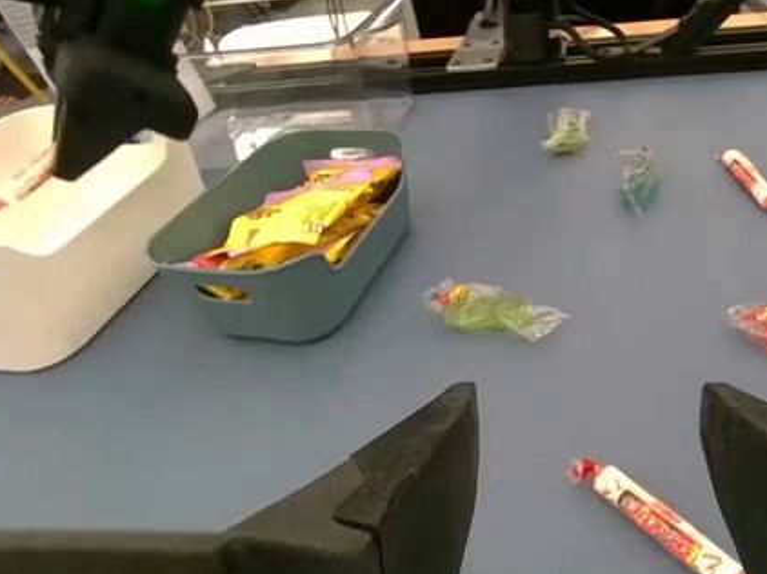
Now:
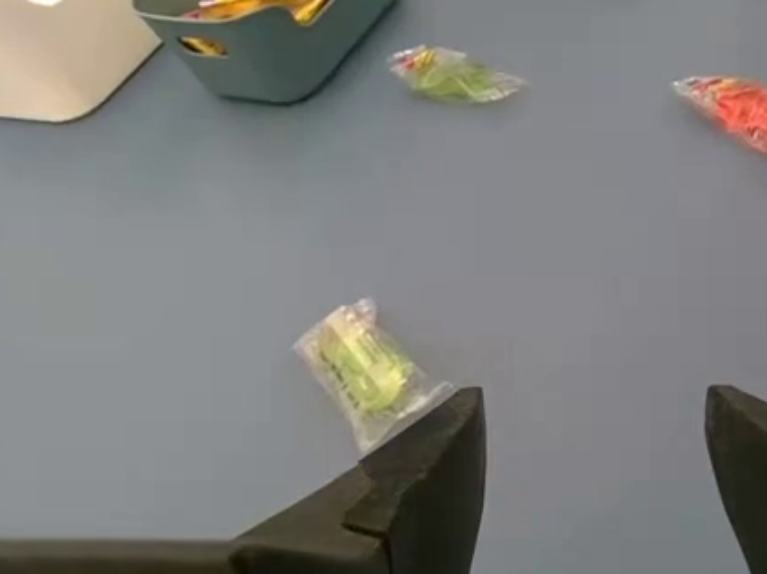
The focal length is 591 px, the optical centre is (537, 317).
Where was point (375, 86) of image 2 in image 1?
[403, 319]
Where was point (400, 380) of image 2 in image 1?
out of view
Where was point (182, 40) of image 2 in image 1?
[199, 286]
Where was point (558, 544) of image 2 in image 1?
out of view
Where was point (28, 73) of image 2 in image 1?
[7, 323]
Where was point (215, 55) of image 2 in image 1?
[234, 300]
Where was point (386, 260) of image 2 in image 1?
hidden
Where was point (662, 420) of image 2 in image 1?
out of view
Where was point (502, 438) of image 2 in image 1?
out of view
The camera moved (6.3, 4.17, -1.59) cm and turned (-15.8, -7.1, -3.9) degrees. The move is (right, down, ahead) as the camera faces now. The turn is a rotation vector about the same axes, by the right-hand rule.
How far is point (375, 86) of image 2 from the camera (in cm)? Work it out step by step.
In image 1: (403, 319)
Lens distortion: small
Without the rotation = (403, 319) rotated by (15.8, 7.1, 3.9) degrees = (481, 147)
Disparity in x = 481 - 375 = 106 px
Pixels from centre = 481 - 537 = -56 px
Depth = (focal length * move right - pixels from centre * move ahead) / disparity = (591 * 6.3 - (-56) * (-1.59)) / 106 = (3723.3 - 89.04) / 106 = 3634.26 / 106 = 34.3 cm
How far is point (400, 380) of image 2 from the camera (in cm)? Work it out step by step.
In image 1: out of view, so can't triangulate
Depth by eye: about 21.8 cm
